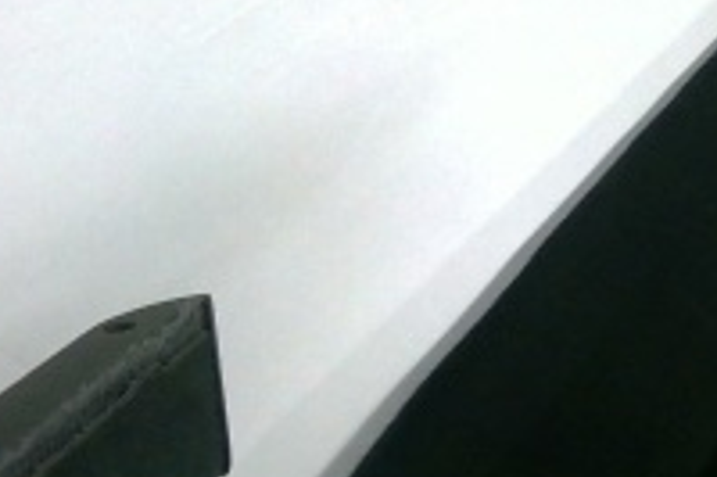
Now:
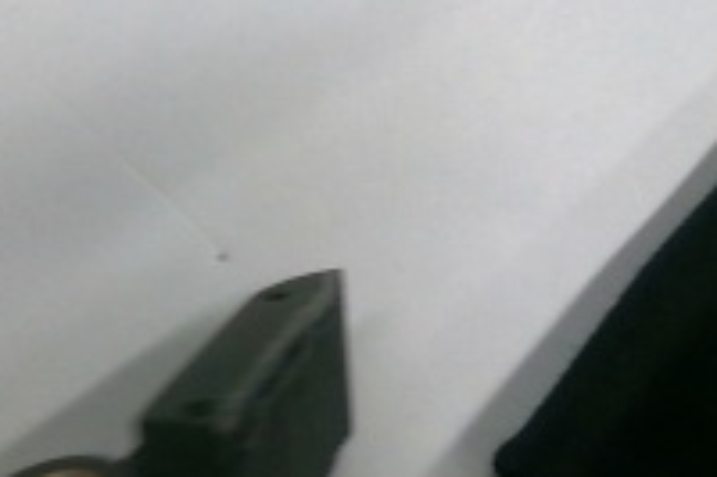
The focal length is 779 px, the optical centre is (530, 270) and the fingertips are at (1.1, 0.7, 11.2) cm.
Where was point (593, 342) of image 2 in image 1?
[374, 451]
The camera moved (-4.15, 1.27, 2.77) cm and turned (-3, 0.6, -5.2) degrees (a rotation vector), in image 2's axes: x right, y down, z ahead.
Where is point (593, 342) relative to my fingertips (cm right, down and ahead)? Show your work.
In image 1: (374, 451)
Lens distortion: small
With the camera's turn undone = (374, 451) rotated by (3, -0.6, 5.2) degrees = (353, 394)
Parallax in x = 353 − 593 = -240 px
Pixels from centre = 353 − 530 = -177 px
Depth = (focal length × move right − pixels from centre × move ahead) / parallax = (779 × (-4.15) − (-177) × 2.77) / (-240) = (-3232.85 − (-490.29)) / (-240) = -2742.56 / (-240) = 11.4 cm
Right of the camera = (x − centre x) × depth / focal length = (593 − 530) × 11.4 / 779 = 0.9 cm
Down from the camera = (y − centre y) × depth / focal length = (342 − 270) × 11.4 / 779 = 1.1 cm
Offset = (right, down, depth) − fingertips = (0.9, 1.1, 11.4) − (1.1, 0.7, 11.2) = (-0.2, 0.4, 0.2) cm
Between the fingers? yes
